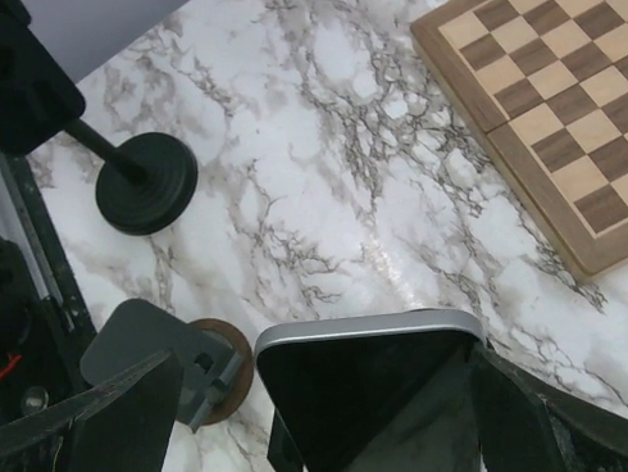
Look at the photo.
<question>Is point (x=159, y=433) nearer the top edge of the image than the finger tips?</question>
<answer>no</answer>
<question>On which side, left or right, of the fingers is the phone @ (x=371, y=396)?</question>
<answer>right</answer>
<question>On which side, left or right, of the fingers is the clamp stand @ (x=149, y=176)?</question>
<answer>left</answer>
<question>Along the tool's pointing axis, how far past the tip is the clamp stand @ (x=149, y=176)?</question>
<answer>roughly 13.1in</answer>
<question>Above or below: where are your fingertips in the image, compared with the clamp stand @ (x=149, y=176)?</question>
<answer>below</answer>
